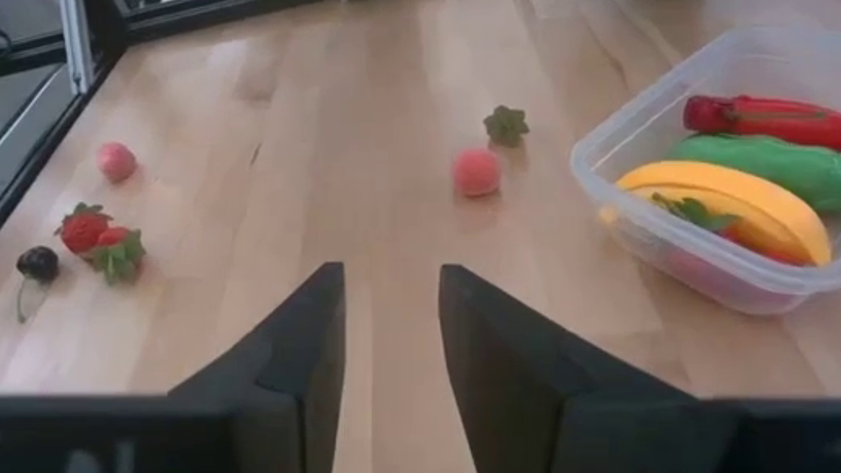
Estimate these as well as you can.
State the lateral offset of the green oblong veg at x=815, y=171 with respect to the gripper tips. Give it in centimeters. right: 22.0
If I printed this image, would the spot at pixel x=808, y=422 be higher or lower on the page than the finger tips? Lower.
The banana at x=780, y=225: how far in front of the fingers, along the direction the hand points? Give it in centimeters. 12.2
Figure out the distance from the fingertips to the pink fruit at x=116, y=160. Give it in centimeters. 40.7
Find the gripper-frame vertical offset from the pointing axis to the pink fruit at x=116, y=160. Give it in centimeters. down: 6.4
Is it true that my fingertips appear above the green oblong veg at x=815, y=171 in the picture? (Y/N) N.
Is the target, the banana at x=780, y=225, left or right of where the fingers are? right
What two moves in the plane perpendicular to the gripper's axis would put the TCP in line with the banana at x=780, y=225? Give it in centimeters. right: 18.7 / down: 3.4
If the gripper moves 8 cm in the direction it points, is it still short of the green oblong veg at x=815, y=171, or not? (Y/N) Y.
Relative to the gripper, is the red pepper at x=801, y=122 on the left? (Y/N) N.
